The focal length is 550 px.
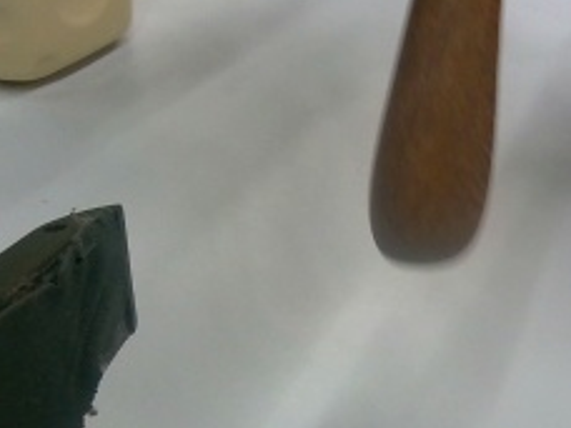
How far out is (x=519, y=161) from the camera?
273 mm

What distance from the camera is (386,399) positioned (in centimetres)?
17.9

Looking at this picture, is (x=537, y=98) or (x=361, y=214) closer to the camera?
(x=361, y=214)

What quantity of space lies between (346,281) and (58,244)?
14.3 centimetres

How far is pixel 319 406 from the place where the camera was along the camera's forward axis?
17.5cm

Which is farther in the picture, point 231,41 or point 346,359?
point 231,41

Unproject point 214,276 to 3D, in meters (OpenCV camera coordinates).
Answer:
(-0.025, 0.023, 0.202)

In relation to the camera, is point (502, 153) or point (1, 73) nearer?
point (1, 73)

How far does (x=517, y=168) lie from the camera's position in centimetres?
26.9

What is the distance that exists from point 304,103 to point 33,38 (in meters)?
0.122

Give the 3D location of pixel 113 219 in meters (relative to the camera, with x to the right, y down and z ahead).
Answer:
(-0.026, 0.001, 0.087)

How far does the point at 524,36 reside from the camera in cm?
37.0

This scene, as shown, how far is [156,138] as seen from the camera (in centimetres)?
24.6

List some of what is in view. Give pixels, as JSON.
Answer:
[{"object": "handle", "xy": [439, 96]}]

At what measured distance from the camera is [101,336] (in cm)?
8.3

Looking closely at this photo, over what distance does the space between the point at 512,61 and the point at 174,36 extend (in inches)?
8.40

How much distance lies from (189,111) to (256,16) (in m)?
0.102

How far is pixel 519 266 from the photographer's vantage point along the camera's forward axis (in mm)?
225
